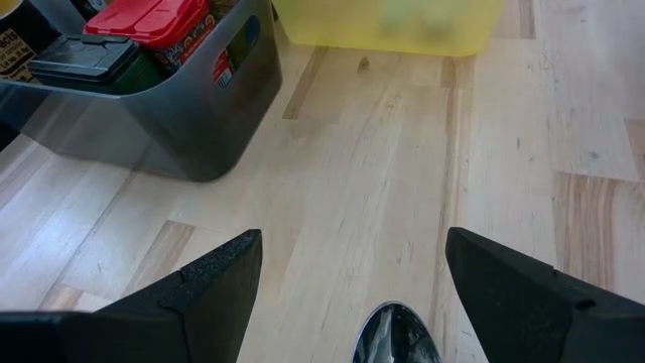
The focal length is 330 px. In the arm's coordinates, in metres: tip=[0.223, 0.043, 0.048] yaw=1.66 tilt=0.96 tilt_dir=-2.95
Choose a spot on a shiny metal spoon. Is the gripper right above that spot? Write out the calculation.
Shiny metal spoon: pixel (396, 338)
Going straight down, the gripper lands at: (365, 296)
Gap right in the picture ≈ 0.012 m
Gap up in the picture ≈ -0.023 m
Picture right, in the arm's axes = (cos(yaw), sin(yaw)) = (cos(1.66), sin(1.66)) = (-0.089, 0.996)
Picture up, in the arm's axes = (-sin(yaw), cos(yaw)) = (-0.996, -0.089)
Move = gap right × picture right + gap up × picture up = 0.012 × (-0.089, 0.996) + (-0.023) × (-0.996, -0.089) = (0.022, 0.014) m
New position = tip + move = (0.223, 0.043) + (0.022, 0.014) = (0.245, 0.057) m
Length of the move = √(0.022² + 0.014²) = 0.026 m
Lined up (within 0.02 m)? 0.026 ≥ 0.02, so no
